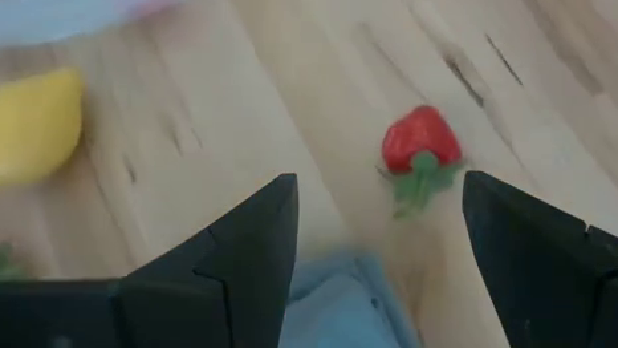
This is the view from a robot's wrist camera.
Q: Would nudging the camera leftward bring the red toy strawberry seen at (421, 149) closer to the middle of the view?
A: no
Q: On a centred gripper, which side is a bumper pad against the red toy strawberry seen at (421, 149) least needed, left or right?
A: left
